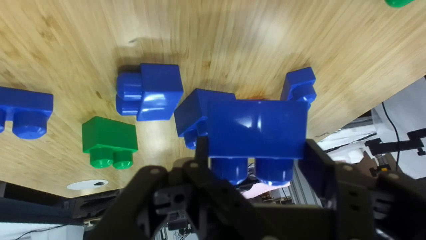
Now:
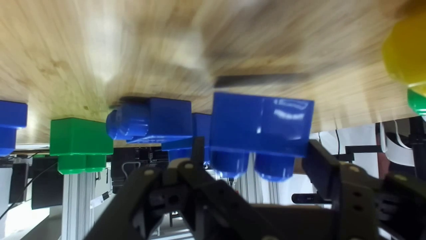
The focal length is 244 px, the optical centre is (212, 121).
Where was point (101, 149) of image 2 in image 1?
[126, 145]
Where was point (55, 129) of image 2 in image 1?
[85, 131]
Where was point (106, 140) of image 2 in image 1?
[129, 136]
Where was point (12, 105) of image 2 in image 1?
[41, 95]
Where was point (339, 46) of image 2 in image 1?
out of view
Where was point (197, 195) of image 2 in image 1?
on the gripper
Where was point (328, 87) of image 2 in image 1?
[292, 9]
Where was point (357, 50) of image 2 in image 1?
out of view
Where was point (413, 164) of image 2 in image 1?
out of view
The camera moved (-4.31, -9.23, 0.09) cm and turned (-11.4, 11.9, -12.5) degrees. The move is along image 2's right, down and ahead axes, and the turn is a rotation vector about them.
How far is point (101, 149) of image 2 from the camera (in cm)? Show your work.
Match in image 1: (126, 145)
Lens distortion: small
Without the rotation = (126, 145) rotated by (11.4, -11.9, 12.5) degrees = (65, 69)
Parallax in y = 69 - 149 = -80 px
Pixels from centre = 69 - 121 = -52 px
Depth = (focal length × move down - pixels from centre × move ahead) / parallax = (244 × (-9.23) - (-52) × 0.09) / (-80) = (-2252.12 - (-4.68)) / (-80) = -2247.44 / (-80) = 28.1 cm
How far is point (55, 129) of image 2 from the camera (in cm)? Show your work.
Match in image 1: (85, 131)
Lens distortion: small
Without the rotation = (85, 131) rotated by (11.4, -11.9, 12.5) degrees = (14, 41)
Parallax in y = 41 - 129 = -88 px
Pixels from centre = 41 - 121 = -80 px
Depth = (focal length × move down - pixels from centre × move ahead) / parallax = (244 × (-9.23) - (-80) × 0.09) / (-88) = (-2252.12 - (-7.2)) / (-88) = -2244.92 / (-88) = 25.5 cm
